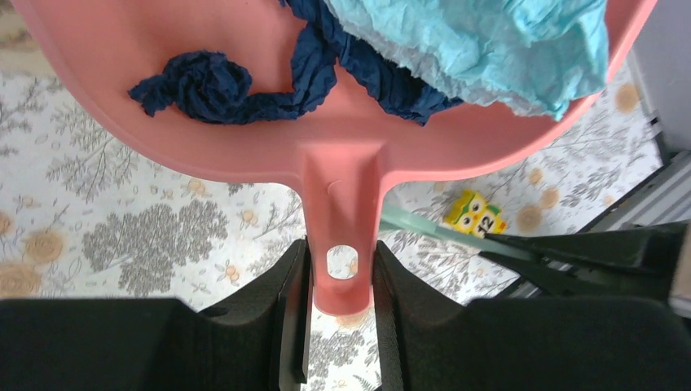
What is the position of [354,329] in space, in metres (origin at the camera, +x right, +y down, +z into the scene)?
(0.008, 0.154, 0.414)

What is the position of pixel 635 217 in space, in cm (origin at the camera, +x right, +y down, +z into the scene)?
(42.1, 2.6, 50.5)

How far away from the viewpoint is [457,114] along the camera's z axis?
0.382 feet

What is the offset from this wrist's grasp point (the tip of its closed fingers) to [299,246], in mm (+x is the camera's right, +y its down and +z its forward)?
(-16, -1, -18)

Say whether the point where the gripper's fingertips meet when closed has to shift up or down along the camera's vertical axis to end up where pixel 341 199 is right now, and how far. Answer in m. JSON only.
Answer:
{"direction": "up", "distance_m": 0.019}

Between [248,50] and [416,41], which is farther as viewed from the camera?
[248,50]

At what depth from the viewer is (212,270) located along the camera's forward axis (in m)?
0.36

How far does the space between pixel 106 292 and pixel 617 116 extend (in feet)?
2.13

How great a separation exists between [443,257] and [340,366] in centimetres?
18.1

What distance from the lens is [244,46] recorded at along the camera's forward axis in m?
0.11

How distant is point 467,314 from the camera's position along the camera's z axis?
3.7cm

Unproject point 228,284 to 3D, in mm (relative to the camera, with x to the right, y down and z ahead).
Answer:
(-124, 90, 366)

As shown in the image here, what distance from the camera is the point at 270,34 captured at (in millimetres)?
108

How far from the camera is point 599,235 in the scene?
0.665 ft

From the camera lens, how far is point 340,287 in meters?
0.14

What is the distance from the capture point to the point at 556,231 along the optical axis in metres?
0.47

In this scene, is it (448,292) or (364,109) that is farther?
(448,292)

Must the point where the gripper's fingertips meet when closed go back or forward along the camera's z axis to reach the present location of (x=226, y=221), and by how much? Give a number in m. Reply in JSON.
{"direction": "forward", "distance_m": 0.207}

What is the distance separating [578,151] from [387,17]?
1.578 ft

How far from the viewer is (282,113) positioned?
11.3 cm

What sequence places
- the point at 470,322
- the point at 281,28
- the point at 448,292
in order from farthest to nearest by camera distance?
the point at 448,292 > the point at 281,28 > the point at 470,322

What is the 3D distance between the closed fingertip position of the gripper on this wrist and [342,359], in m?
0.32

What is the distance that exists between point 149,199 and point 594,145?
54.6 cm

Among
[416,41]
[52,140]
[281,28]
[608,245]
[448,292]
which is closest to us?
[416,41]

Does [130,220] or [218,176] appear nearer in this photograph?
[218,176]

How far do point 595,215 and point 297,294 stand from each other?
1.760ft

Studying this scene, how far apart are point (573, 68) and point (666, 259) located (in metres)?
0.16
